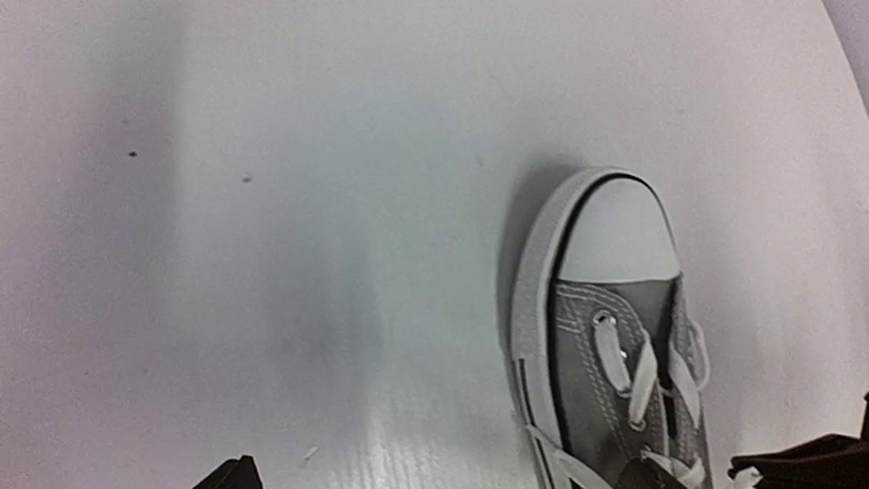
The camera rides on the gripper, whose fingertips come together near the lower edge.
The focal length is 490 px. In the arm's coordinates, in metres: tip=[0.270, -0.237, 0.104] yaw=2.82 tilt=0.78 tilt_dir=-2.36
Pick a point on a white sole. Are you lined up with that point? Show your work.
White sole: at (540, 256)
Spot straight below the gripper: (342, 421)
Error right in the picture ≈ 0.079 m
Error up in the picture ≈ 0.071 m
Picture right, in the arm's axes = (cos(yaw), sin(yaw)) = (cos(2.82), sin(2.82)) = (-0.949, 0.316)
Picture up, in the arm's axes = (-sin(yaw), cos(yaw)) = (-0.316, -0.949)
Move = error right × picture right + error up × picture up = 0.079 × (-0.949, 0.316) + 0.071 × (-0.316, -0.949) = (-0.097, -0.042) m
New position = tip + move = (0.270, -0.237) + (-0.097, -0.042) = (0.173, -0.279) m
Distance to move = √((-0.097)² + (-0.042)²) = 0.106 m
Lined up (within 0.02 m)? 0.106 ≥ 0.02, so no
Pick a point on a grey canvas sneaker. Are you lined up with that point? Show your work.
Grey canvas sneaker: at (608, 349)
Spot straight below the gripper: (342, 421)
Error right in the picture ≈ 0.100 m
Error up in the picture ≈ 0.029 m
Picture right, in the arm's axes = (cos(yaw), sin(yaw)) = (cos(2.82), sin(2.82)) = (-0.949, 0.316)
Picture up, in the arm's axes = (-sin(yaw), cos(yaw)) = (-0.316, -0.949)
Move = error right × picture right + error up × picture up = 0.100 × (-0.949, 0.316) + 0.029 × (-0.316, -0.949) = (-0.104, 0.004) m
New position = tip + move = (0.270, -0.237) + (-0.104, 0.004) = (0.166, -0.233) m
Distance to move = √((-0.104)² + 0.004²) = 0.104 m
Lined up (within 0.02 m)? 0.104 ≥ 0.02, so no
